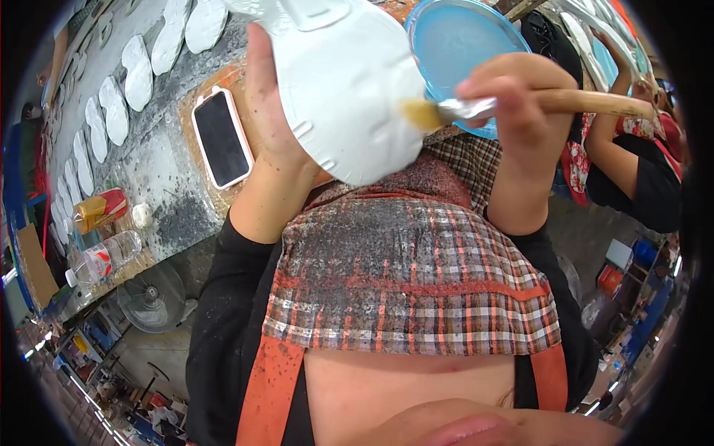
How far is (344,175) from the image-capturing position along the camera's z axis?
0.567ft

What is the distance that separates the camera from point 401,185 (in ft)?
1.048

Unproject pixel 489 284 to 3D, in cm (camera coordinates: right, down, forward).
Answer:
(11.4, 5.2, 15.3)

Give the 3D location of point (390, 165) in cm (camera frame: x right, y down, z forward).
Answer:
(3.4, -4.3, 17.5)

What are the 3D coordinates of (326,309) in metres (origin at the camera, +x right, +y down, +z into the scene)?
(-0.015, 0.065, 0.158)

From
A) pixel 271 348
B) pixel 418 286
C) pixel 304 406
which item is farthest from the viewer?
pixel 418 286

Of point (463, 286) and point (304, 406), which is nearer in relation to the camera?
point (304, 406)

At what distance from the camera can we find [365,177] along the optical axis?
178 millimetres

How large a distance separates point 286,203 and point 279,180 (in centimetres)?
3.5

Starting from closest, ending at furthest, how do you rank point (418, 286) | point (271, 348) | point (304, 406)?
point (304, 406) → point (271, 348) → point (418, 286)

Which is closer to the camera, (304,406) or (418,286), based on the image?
(304,406)

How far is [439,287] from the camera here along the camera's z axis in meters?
0.164

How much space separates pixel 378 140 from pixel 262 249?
181mm

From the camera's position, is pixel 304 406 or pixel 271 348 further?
pixel 271 348

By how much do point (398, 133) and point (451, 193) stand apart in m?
0.202

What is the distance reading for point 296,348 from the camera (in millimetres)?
144

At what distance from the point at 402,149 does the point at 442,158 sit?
307mm

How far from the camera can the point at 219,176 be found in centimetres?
31.0

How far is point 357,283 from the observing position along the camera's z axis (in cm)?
16.6

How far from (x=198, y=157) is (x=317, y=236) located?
282mm

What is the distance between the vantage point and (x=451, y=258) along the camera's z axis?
18.0cm

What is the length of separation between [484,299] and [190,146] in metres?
0.452

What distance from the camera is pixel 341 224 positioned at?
209 millimetres
